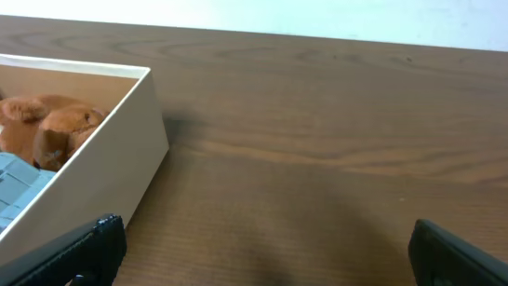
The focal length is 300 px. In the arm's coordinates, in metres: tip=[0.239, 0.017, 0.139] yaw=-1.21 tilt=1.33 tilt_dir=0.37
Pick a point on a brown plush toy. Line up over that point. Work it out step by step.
Brown plush toy: pixel (49, 122)
Going straight down, the gripper lands: below the image
Gap right in the image ≈ -0.176 m
Gap up in the image ≈ 0.140 m
Image right, in the arm's axes = (cos(yaw), sin(yaw)) = (cos(-1.21), sin(-1.21)) = (0.353, -0.936)
Image up, in the arm's axes = (-sin(yaw), cos(yaw)) = (0.936, 0.353)
Move = gap right × image right + gap up × image up = -0.176 × (0.353, -0.936) + 0.140 × (0.936, 0.353) = (0.069, 0.214) m
Goal = tip + move = (0.239, 0.017) + (0.069, 0.214) = (0.308, 0.231) m
Length of the move = √(0.069² + 0.214²) = 0.225 m
Lined up before moving (within 0.02 m)? 0.225 ≥ 0.02, so no
